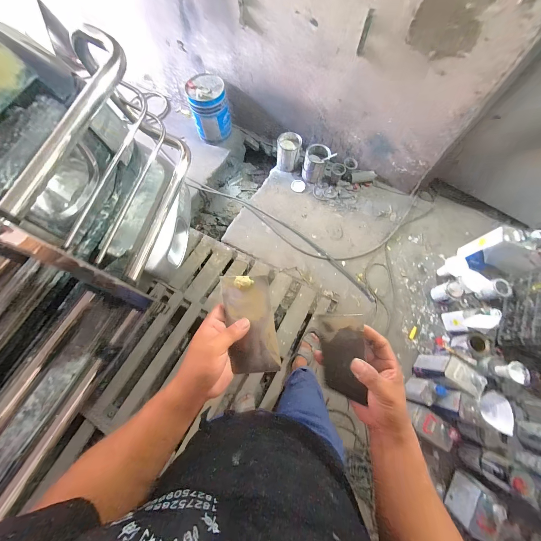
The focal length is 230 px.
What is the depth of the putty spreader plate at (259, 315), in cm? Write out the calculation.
Opposite edges: (244, 275), (256, 373)
Real span ≈ 13.7 cm
Span in the image = √((256 - 244)² + (373 - 275)²) = 99 px
Distance from the camera = focal length × real span / span in the image = 230 × 13.7 / 99 = 31.8 cm
